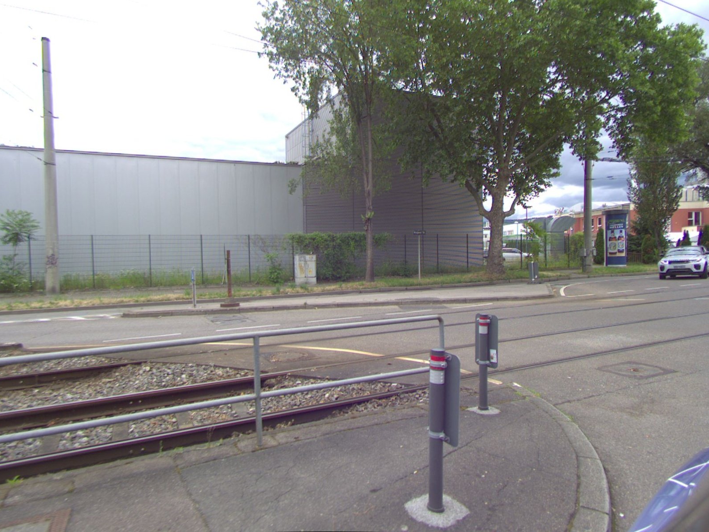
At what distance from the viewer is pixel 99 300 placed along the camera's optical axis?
16.5 m

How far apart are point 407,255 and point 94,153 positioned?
66.8 feet

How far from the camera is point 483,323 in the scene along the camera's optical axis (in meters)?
9.51

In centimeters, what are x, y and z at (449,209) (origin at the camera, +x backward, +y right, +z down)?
(-3296, 698, -402)

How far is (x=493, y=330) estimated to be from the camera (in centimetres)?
881

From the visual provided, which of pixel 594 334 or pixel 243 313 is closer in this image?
pixel 594 334

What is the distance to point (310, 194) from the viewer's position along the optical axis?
28000mm

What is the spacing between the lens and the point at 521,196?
98.6 feet

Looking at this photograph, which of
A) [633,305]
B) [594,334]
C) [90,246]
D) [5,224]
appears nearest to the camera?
[594,334]

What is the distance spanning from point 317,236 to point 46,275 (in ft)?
43.1

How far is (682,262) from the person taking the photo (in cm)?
2231

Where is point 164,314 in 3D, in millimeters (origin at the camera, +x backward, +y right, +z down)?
(-12739, -5641, 1397)

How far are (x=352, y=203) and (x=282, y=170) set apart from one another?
5.16m

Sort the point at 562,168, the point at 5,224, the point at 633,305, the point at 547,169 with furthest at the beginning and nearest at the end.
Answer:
the point at 547,169 > the point at 562,168 > the point at 5,224 > the point at 633,305

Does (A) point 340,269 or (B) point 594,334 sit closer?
(B) point 594,334

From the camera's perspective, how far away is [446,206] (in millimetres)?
32876

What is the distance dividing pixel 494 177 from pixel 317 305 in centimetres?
2059

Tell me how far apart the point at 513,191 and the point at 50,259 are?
2723 centimetres

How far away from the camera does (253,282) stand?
23.3m

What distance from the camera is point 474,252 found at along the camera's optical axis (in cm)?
3417

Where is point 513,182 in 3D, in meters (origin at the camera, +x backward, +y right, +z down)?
(-29.77, 10.50, -5.33)

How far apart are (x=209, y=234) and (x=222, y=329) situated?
57.4 ft

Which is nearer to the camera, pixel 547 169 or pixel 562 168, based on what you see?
pixel 562 168
